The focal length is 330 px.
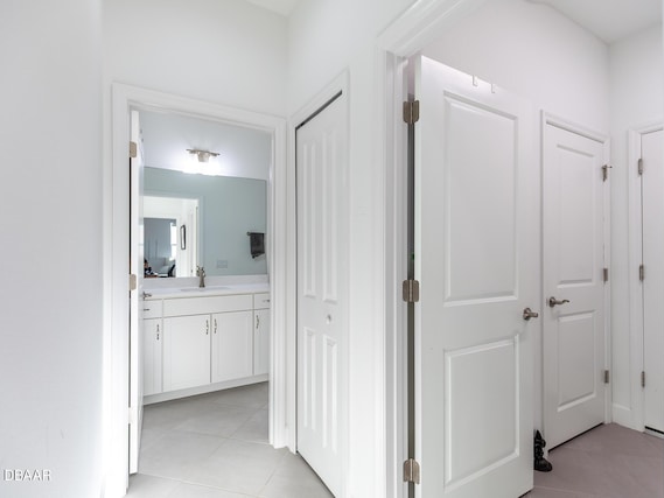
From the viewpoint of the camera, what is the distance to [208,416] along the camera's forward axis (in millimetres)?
2500

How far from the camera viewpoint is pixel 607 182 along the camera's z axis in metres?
2.41

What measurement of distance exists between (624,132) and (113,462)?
380 centimetres

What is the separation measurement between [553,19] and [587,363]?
2.29 m

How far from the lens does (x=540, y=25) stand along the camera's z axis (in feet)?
6.67

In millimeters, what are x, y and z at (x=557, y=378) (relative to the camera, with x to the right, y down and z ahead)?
(1417, 816, 2069)

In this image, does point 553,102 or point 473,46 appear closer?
point 473,46

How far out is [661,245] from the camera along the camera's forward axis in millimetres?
2240

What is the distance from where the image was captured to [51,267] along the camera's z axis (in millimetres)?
357

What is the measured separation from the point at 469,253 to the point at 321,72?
1.20 meters

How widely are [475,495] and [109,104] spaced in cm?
250

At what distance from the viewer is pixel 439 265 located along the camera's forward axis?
4.38 ft

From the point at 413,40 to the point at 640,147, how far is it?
7.23ft

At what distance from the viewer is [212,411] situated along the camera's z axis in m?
2.60

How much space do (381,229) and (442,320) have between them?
1.51 feet

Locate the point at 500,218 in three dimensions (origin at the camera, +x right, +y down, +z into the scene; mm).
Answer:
(788, -142, 1541)

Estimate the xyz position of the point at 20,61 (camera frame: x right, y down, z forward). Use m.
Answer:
(-0.27, -0.16, 0.28)

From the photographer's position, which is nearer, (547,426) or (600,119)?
(547,426)

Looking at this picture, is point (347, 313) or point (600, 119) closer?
point (347, 313)

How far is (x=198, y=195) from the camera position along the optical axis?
346cm

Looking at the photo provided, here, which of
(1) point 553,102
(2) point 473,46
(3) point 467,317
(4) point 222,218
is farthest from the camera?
(4) point 222,218

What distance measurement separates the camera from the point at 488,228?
1.50 m

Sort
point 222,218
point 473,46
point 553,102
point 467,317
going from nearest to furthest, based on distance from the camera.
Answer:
point 467,317
point 473,46
point 553,102
point 222,218
